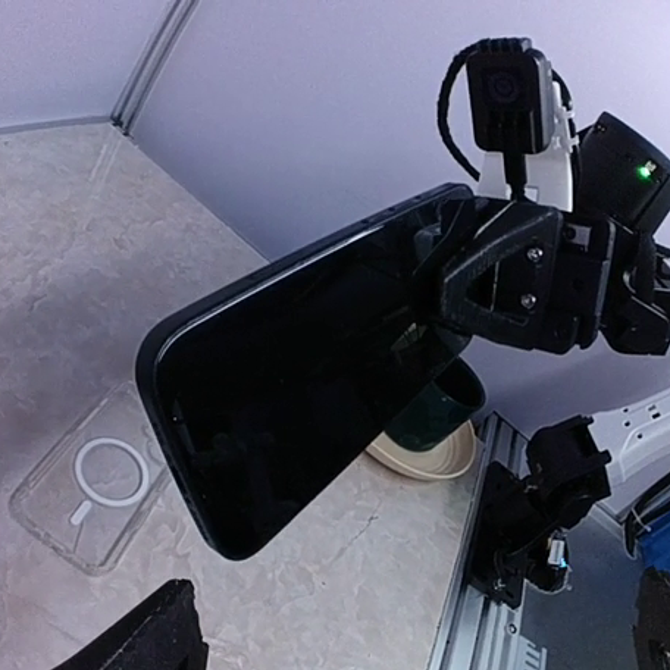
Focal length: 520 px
<question>my fingertips and the dark green cup located at (447, 403): how far apart? Tell me briefly.</question>
<answer>I'd put it at 405 mm.</answer>
